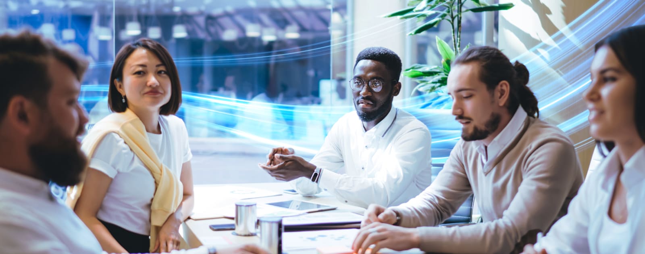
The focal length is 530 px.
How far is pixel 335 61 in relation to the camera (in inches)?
196

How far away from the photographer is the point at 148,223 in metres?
2.09

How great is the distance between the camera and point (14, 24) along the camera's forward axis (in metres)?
4.28

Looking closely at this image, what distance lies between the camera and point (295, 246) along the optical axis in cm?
161

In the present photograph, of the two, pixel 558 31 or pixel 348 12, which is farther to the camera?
pixel 348 12

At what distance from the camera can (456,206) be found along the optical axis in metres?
2.14

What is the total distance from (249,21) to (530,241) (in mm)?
4020

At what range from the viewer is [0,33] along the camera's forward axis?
3.62 feet

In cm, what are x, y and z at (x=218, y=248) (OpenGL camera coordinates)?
(-28, -32, -141)

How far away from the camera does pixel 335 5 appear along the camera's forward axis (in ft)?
16.1

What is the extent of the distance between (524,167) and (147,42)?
1555 millimetres

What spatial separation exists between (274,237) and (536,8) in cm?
298

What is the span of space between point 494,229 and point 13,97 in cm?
132

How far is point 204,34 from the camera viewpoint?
16.7 feet

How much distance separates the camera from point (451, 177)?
2.11 m

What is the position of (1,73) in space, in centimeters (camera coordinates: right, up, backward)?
(-62, 10, -103)

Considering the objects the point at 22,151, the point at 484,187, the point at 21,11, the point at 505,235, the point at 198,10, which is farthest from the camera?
the point at 198,10

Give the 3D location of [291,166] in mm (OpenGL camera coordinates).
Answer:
(-143, -181, -2467)

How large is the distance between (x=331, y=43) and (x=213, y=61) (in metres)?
1.14

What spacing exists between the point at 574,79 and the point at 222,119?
9.95 ft

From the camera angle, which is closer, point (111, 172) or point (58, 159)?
point (58, 159)

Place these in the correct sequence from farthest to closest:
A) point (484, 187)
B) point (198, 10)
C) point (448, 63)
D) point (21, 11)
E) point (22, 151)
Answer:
point (198, 10) → point (21, 11) → point (448, 63) → point (484, 187) → point (22, 151)
